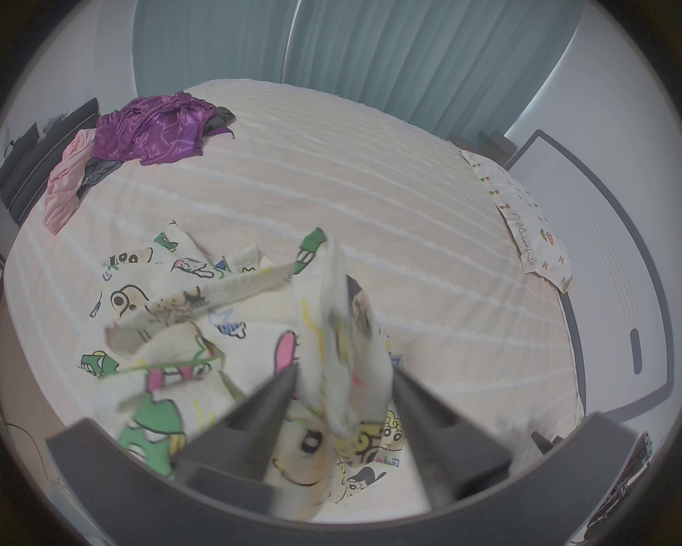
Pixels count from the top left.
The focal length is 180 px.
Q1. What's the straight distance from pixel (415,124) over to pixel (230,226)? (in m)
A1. 1.497 m

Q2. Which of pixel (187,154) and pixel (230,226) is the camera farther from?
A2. pixel (187,154)

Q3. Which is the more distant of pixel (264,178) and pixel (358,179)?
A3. pixel (358,179)

